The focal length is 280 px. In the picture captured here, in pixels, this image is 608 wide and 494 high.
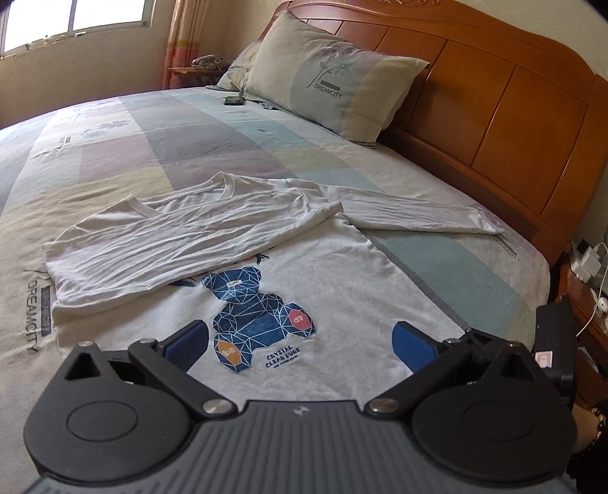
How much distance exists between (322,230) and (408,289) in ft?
0.493

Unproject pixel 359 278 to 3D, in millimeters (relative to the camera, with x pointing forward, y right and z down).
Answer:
(356, 74, 28)

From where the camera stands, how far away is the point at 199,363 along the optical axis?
22.8 centimetres

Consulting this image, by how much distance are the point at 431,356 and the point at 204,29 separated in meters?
2.633

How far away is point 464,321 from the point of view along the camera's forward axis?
13.27 inches

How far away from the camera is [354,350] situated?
273 mm

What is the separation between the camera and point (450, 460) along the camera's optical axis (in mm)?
39

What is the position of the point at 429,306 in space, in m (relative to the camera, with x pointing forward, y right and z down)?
(0.342, 0.168, 0.066)

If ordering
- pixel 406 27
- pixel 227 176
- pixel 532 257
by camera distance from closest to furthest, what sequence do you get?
pixel 227 176
pixel 532 257
pixel 406 27

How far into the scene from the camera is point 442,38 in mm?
664

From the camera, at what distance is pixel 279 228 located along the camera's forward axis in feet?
1.321

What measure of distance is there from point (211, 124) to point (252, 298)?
642mm

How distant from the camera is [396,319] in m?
0.317

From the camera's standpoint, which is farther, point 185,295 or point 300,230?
point 300,230

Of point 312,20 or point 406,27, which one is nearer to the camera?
point 406,27

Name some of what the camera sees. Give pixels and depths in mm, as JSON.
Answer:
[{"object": "wooden headboard", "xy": [494, 106], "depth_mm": 601}, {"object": "dark phone", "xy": [233, 101], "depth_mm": 1033}, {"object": "white long-sleeved shirt", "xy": [342, 282], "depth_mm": 345}, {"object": "pillow", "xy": [334, 79], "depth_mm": 763}]

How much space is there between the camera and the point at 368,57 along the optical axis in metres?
0.711

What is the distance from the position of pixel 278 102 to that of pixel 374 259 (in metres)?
0.846
